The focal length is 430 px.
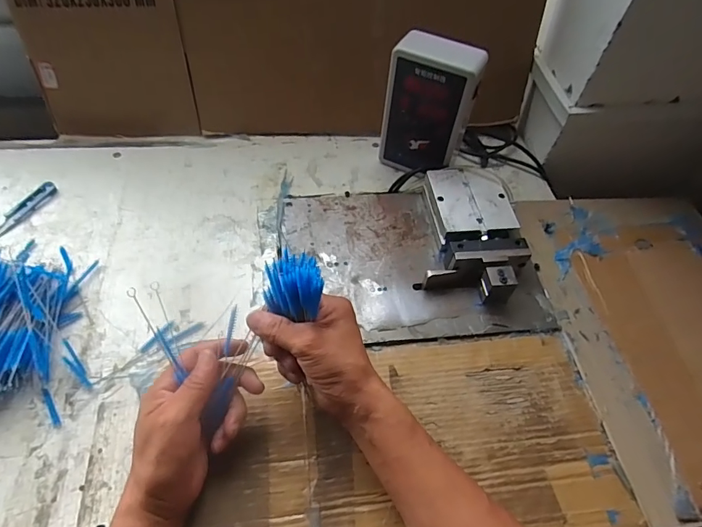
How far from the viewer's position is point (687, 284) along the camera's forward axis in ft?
1.839

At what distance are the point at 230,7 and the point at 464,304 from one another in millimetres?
516

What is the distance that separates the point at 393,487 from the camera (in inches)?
13.89

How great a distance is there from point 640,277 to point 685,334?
3.57 inches

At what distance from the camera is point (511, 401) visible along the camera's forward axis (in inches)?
17.80

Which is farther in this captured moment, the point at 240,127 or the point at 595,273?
the point at 240,127

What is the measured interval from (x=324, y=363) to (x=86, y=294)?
0.326 meters

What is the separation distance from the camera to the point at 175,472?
0.331 meters

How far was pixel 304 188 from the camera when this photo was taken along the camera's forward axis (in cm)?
62.8

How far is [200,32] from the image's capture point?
0.610 m

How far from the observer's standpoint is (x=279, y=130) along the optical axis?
70.4 cm

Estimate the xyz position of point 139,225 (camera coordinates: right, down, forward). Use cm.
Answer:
(-28.3, -5.1, 57.2)

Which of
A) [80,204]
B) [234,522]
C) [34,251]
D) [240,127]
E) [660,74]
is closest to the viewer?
[234,522]

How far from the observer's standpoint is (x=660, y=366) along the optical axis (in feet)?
1.645

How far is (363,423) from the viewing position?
358 mm

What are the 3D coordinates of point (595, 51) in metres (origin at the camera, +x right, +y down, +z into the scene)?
(0.314, -0.272, 0.549)

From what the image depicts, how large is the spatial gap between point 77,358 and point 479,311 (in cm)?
44.2

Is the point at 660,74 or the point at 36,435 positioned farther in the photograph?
the point at 660,74

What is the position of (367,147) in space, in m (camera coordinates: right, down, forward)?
(0.028, -0.189, 0.700)

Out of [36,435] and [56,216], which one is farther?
[56,216]

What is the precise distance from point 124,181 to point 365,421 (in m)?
0.494

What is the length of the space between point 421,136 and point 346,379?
0.378 meters

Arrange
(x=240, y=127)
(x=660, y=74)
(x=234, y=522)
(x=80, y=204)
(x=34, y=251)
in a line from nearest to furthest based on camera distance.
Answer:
1. (x=234, y=522)
2. (x=34, y=251)
3. (x=80, y=204)
4. (x=240, y=127)
5. (x=660, y=74)
